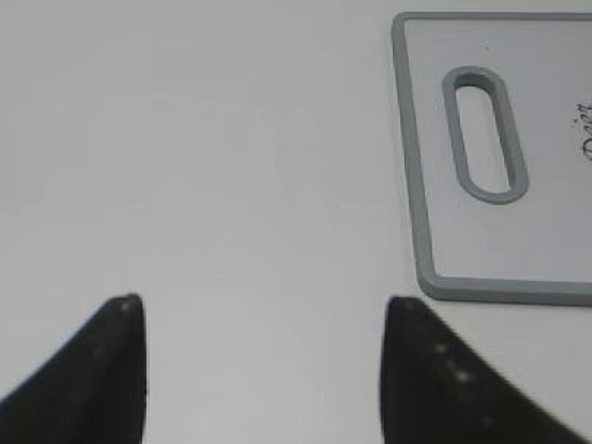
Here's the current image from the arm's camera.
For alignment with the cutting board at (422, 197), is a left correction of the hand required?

no

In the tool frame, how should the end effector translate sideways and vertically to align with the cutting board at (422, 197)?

right 3.7 in; down 3.6 in

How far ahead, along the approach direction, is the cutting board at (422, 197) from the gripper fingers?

10.9 in

